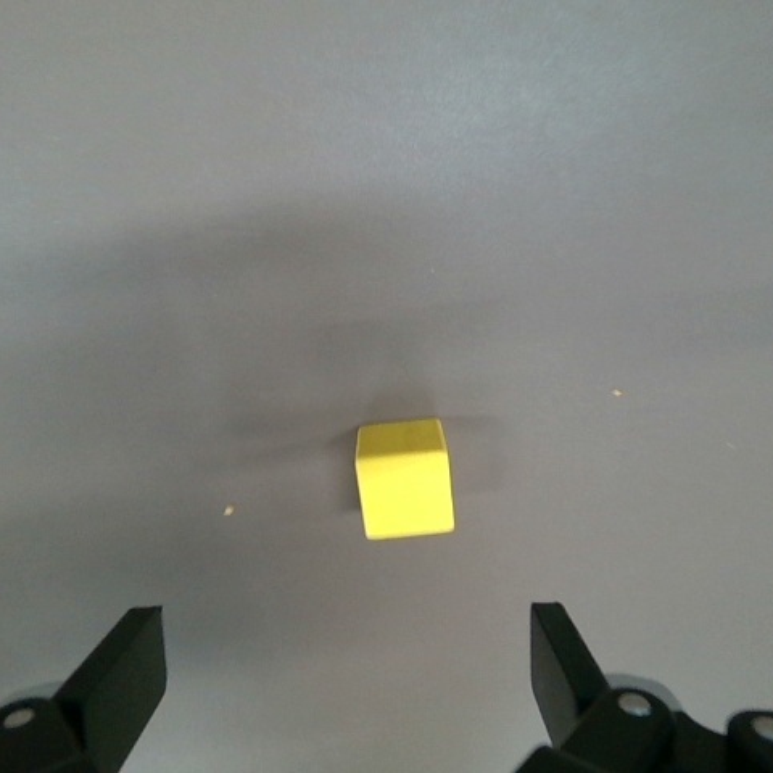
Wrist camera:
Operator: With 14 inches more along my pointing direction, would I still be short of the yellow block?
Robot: No.
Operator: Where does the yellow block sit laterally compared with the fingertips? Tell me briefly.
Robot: It comes to 0.8 inches right.
